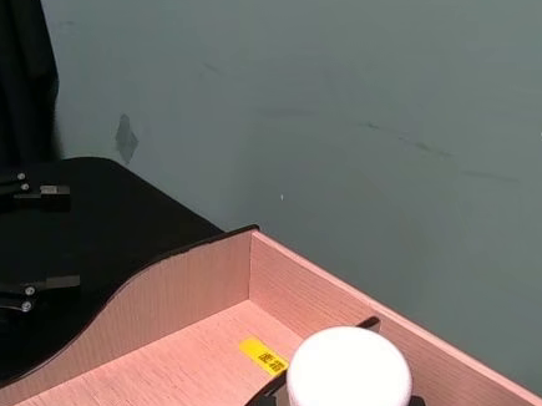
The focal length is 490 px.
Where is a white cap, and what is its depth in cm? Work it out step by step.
Pixel: (348, 377)
Opposite edges: (289, 399), (409, 399)
Span in pixels = 409 - 289 = 120 px
Real span ≈ 3.2 cm
Distance from the camera = focal length · real span / span in pixels = 490 · 3.2 / 120 = 13.1 cm
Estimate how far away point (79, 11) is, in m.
0.708
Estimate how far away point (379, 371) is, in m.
0.135
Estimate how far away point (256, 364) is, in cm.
29.2
